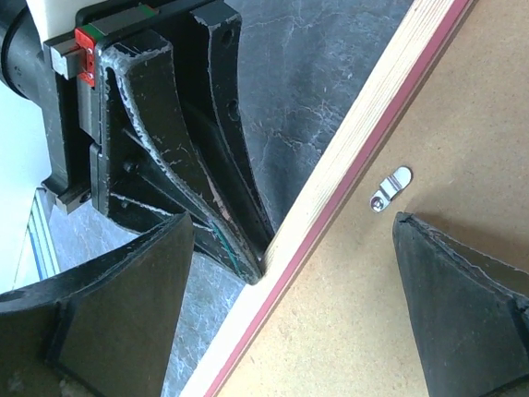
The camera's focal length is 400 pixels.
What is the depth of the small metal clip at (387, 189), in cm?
16.6
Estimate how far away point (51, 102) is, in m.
0.142
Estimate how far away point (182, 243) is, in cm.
13.2
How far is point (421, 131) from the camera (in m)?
0.149
